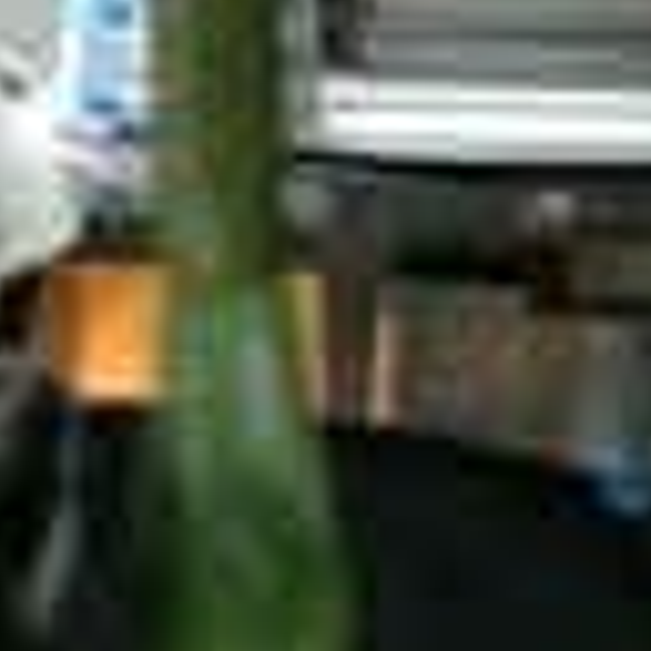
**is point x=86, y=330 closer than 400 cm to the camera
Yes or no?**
Yes.

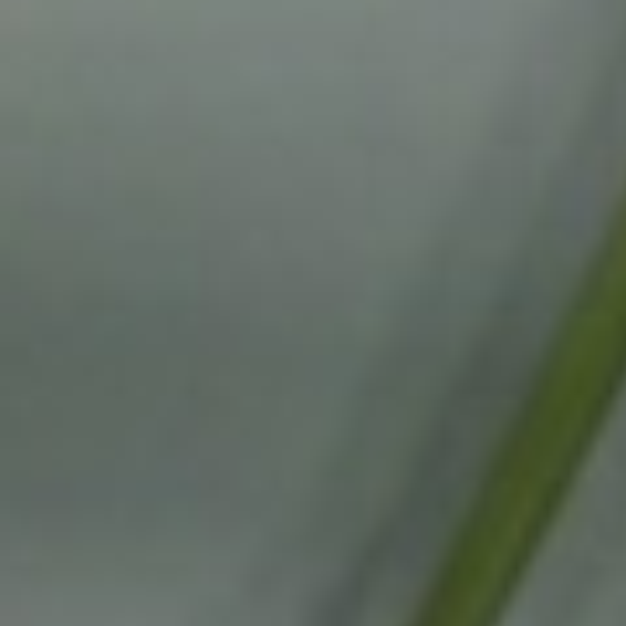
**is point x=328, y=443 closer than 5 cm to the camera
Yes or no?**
No.

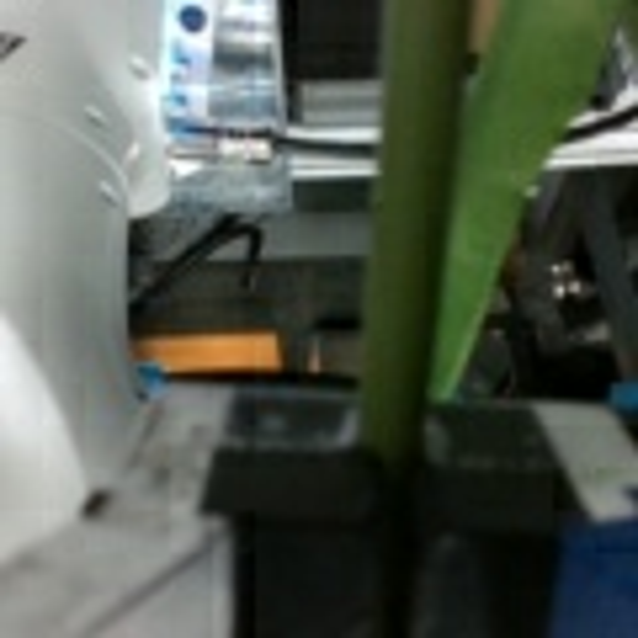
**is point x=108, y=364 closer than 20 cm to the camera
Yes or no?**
No.

